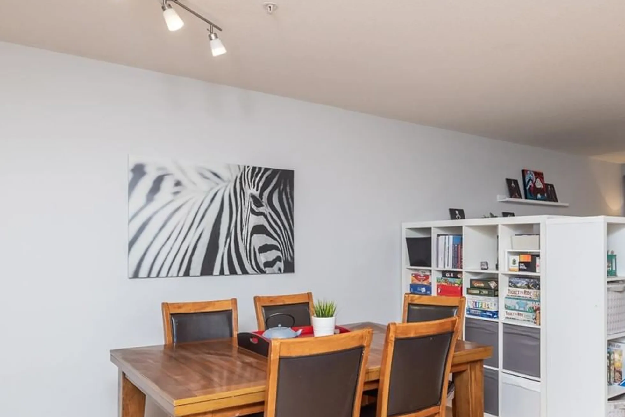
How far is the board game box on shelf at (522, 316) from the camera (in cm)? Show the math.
Edge pixels: (504, 315), (540, 315)
Actual size ~ 25.0 cm
Apparent size = 540 - 504 = 36 px
Focal length ~ 520 px
Distance from the camera = focal length * actual size / apparent size = 520 * 25.0 / 36 = 361.1 cm
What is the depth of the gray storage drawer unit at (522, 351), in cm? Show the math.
Edge pixels: (522, 326), (522, 375)
Actual size ~ 33.7 cm
Apparent size = 375 - 326 = 49 px
Distance from the camera = focal length * actual size / apparent size = 520 * 33.7 / 49 = 357.6 cm
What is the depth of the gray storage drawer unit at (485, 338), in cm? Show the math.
Edge pixels: (486, 320), (486, 365)
Actual size ~ 33.9 cm
Apparent size = 365 - 320 = 45 px
Distance from the camera = focal length * actual size / apparent size = 520 * 33.9 / 45 = 391.7 cm
